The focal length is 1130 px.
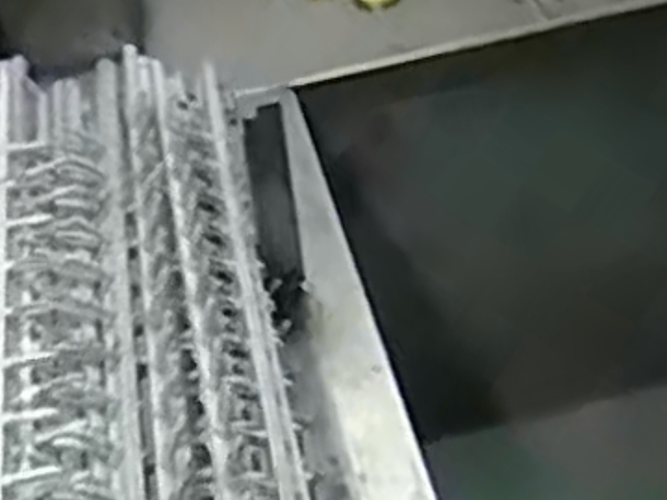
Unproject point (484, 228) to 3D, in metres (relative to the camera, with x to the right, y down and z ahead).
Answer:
(0.204, -0.030, 1.557)

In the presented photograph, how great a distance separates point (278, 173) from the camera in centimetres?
98.6

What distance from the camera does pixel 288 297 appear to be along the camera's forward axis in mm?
1063

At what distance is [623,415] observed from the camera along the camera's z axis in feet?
4.997

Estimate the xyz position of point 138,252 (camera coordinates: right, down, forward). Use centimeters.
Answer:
(-16.6, 0.2, 94.3)

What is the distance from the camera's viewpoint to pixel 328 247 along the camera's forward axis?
3.833 feet

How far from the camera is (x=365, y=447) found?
0.974 m

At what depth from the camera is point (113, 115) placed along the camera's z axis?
1.091 meters

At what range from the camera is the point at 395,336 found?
1.690 metres

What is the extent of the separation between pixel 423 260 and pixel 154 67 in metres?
0.599

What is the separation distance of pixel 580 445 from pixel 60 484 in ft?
2.998

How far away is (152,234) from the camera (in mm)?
940

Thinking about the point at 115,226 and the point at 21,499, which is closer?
the point at 21,499

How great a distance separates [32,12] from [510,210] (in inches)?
26.53

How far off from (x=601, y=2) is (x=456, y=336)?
1.702ft

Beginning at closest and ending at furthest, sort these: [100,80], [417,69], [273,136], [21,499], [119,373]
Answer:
[21,499]
[119,373]
[273,136]
[100,80]
[417,69]

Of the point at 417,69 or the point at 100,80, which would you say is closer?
the point at 100,80

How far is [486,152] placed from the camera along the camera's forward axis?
1472 millimetres

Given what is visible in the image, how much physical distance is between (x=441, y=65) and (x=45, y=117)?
1.723 feet

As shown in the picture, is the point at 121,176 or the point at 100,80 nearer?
the point at 121,176

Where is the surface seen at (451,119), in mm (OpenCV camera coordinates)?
(147, -166, 1444)

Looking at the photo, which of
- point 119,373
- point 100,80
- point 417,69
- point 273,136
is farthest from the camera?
point 417,69

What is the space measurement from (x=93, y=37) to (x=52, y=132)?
344 mm
